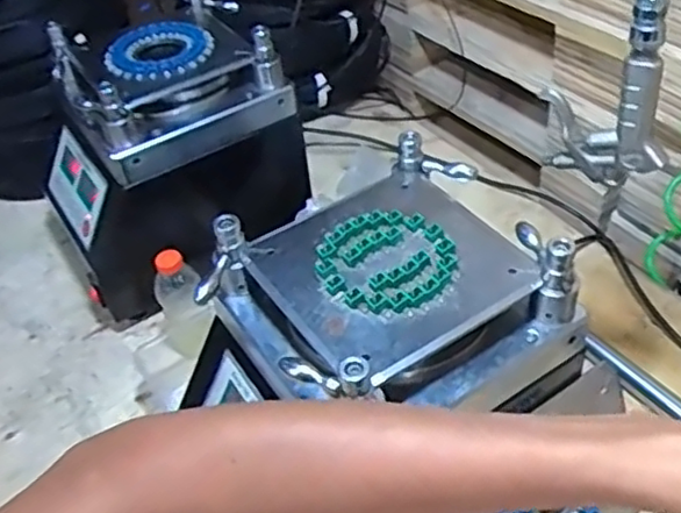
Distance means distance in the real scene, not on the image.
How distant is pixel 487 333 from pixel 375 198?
0.489 feet

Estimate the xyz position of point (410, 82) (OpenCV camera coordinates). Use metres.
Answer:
(0.133, -0.329, 1.376)

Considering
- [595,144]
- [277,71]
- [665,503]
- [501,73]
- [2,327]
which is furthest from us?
[501,73]

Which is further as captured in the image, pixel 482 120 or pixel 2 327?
pixel 482 120

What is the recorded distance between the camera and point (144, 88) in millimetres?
792

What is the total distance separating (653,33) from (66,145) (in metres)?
0.676

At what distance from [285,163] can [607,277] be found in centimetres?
42.0

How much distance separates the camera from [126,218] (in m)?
0.834

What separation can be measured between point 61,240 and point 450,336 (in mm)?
737

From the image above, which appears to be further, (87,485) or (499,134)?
(499,134)

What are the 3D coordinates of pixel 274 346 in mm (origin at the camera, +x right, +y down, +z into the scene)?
(-50, 68, 561)

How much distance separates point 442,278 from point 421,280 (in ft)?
0.051

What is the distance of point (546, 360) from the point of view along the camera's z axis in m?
0.545

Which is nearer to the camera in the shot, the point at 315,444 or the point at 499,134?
the point at 315,444

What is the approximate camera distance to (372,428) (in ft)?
1.032

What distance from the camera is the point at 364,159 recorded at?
3.007 ft

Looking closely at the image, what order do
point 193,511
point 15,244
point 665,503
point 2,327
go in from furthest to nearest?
1. point 15,244
2. point 2,327
3. point 193,511
4. point 665,503

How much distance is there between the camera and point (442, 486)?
1.004ft

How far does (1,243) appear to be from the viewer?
1.052m

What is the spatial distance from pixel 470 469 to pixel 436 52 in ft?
3.788

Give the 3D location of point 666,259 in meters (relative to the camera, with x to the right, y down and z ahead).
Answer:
(0.439, 0.005, 0.975)

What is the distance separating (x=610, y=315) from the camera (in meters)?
0.854

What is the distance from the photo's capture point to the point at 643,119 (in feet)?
1.774
